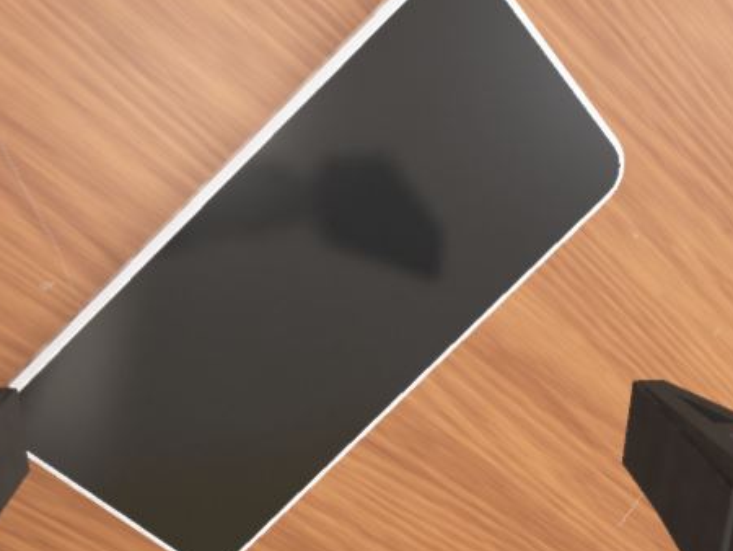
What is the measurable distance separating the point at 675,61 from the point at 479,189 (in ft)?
0.194

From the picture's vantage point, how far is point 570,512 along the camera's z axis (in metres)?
0.211

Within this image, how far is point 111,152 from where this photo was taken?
0.486ft

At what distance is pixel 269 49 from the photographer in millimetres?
150

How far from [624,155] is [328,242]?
0.257ft

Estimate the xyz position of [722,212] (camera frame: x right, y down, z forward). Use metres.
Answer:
(0.093, -0.016, 0.192)

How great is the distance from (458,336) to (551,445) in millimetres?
52

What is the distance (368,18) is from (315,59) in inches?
0.55

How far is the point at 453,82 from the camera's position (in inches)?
6.07

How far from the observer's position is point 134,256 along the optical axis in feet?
0.497

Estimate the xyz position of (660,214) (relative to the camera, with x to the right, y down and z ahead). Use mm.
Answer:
(75, -16, 188)

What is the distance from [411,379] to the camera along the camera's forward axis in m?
0.174

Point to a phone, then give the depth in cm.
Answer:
(321,268), 15.9 cm

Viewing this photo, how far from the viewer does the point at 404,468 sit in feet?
0.627

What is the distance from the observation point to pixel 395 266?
0.537 feet
